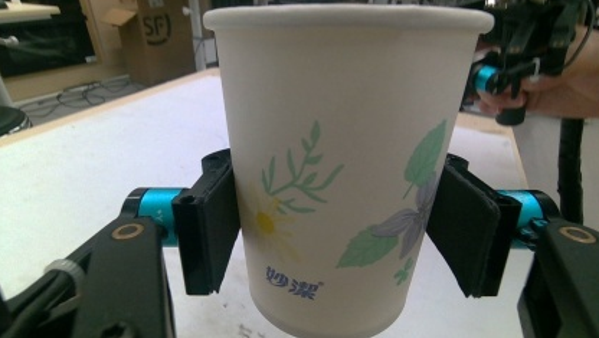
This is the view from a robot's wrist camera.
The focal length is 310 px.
* **further back: the spot at pixel (297, 215) or the spot at pixel (520, 38):** the spot at pixel (520, 38)
* **lens-to-spot at pixel (382, 186) distance:** 0.072 m
* **Euclidean distance the spot at pixel (262, 143) to the spot at pixel (388, 97):** 0.030 m
* **the spot at pixel (382, 186) to the spot at pixel (149, 58) straight line:** 2.598 m
* **the spot at pixel (388, 97) depth:** 0.062 m
* **estimated depth of the spot at pixel (262, 143):** 0.074 m
